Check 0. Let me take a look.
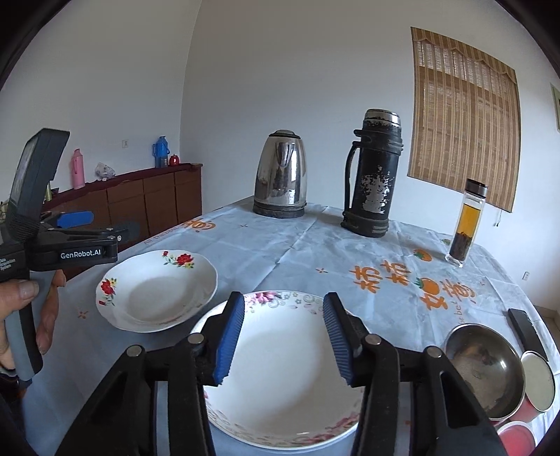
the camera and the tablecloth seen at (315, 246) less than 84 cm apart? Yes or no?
yes
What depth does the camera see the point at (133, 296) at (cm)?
approximately 24.4 cm
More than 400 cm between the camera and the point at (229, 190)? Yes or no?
no
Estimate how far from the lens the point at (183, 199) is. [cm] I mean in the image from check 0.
approximately 221.4 cm
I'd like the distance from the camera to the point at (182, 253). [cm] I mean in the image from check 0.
approximately 31.9 cm
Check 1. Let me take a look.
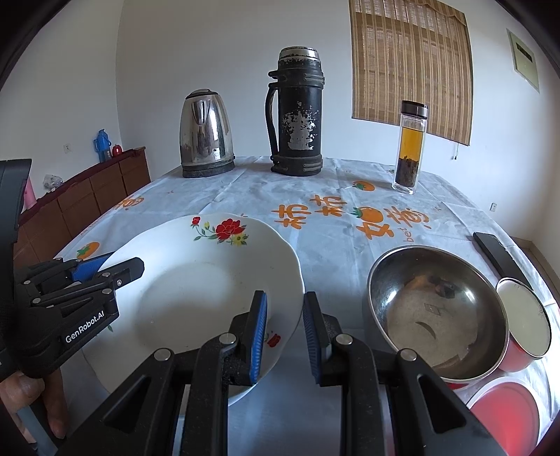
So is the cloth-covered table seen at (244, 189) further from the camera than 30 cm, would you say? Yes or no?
yes
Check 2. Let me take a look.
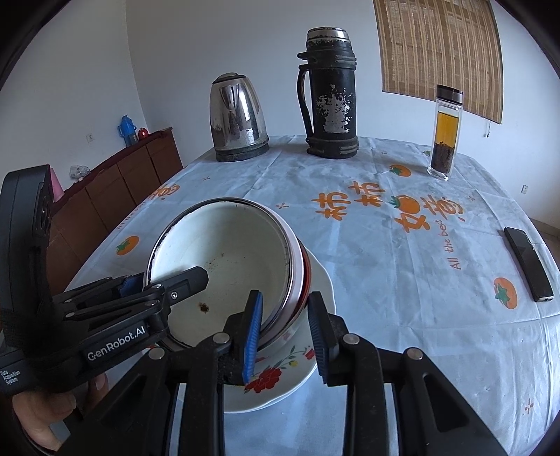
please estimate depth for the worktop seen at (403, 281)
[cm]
approximately 21.3 cm
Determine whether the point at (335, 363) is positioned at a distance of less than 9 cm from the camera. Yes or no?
yes
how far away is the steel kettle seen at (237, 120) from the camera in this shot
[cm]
approximately 49.2 cm
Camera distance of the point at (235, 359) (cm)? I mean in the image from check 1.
approximately 7.0 cm
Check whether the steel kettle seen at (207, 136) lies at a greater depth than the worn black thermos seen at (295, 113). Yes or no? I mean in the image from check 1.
yes
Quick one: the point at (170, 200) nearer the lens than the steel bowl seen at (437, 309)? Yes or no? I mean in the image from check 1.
no
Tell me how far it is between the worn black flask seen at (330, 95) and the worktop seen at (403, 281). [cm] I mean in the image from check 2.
approximately 40.3 cm
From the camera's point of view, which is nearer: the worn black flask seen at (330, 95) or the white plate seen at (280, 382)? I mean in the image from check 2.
the white plate
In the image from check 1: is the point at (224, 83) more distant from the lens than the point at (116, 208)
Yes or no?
yes
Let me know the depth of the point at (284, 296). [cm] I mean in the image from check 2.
approximately 11.6 cm
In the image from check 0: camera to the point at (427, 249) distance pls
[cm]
approximately 48.4 cm
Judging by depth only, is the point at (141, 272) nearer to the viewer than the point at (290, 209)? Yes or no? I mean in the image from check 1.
yes
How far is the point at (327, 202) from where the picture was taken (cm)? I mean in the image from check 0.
approximately 186.5 cm
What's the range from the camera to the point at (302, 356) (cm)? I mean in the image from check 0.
approximately 19.9 cm
